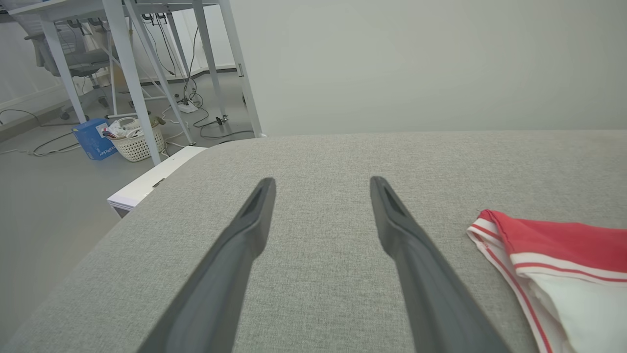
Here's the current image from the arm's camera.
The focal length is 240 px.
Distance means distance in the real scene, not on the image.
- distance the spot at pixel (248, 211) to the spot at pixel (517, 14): 65.8 centimeters
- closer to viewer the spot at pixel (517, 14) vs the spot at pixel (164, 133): the spot at pixel (517, 14)
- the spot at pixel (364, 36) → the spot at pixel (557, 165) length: 44.0 centimeters
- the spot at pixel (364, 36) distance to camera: 54.6 centimeters
